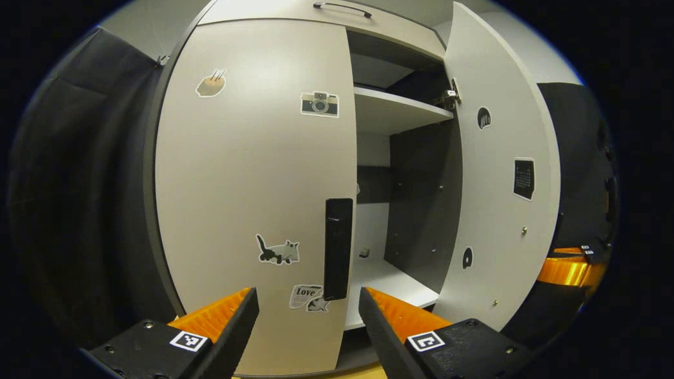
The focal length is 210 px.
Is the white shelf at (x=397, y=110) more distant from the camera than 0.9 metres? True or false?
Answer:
false
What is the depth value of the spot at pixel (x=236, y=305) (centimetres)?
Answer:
about 10.3 centimetres
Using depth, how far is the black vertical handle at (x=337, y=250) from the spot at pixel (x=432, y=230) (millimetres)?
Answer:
about 314 millimetres
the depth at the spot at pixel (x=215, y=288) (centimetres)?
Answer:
about 20.2 centimetres
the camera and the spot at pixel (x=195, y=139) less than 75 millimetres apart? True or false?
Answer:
false
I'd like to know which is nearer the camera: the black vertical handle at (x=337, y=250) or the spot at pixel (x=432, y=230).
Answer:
the black vertical handle at (x=337, y=250)
